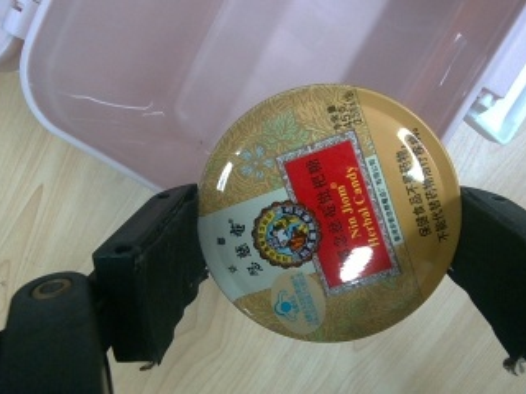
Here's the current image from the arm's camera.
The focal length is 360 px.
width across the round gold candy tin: 2.6 inches.
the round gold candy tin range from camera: 3.6 inches.
